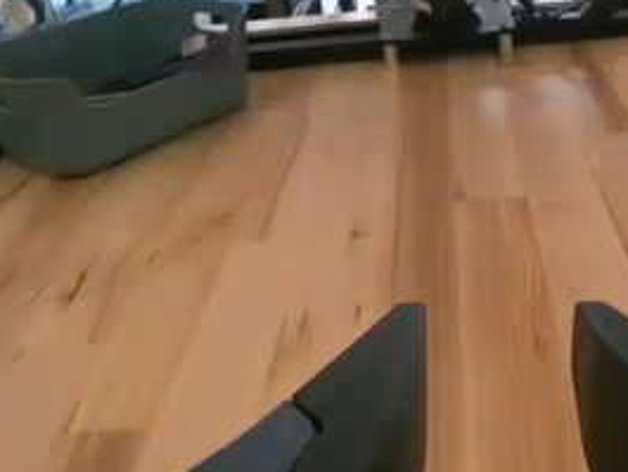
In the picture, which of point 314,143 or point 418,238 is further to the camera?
point 314,143

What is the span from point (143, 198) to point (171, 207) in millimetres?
32

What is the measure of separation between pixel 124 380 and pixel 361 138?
0.272 meters

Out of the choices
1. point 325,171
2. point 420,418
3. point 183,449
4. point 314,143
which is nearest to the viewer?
point 420,418

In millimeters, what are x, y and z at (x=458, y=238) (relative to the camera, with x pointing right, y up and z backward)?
(83, -1, -429)

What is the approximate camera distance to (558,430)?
29.3 centimetres

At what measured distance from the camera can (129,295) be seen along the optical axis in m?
0.438

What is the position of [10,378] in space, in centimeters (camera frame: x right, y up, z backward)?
(-14.1, -6.7, -39.2)

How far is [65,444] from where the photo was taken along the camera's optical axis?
0.344 meters

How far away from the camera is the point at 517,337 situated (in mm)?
346

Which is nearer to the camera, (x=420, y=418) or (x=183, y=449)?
(x=420, y=418)

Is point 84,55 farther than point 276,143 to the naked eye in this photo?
Yes

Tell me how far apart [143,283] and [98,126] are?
173mm

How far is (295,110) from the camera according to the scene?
645mm

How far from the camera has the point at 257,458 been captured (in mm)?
65

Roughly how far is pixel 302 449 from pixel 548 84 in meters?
0.597

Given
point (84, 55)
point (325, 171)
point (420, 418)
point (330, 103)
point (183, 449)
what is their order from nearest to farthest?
point (420, 418)
point (183, 449)
point (325, 171)
point (330, 103)
point (84, 55)

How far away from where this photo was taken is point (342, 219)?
18.57 inches

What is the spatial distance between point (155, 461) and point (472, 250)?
194 mm

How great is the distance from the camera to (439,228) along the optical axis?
0.443 m

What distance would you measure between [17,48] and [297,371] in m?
0.434

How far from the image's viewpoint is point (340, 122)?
0.608 meters

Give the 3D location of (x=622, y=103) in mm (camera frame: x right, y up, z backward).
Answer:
(234, 101, -554)
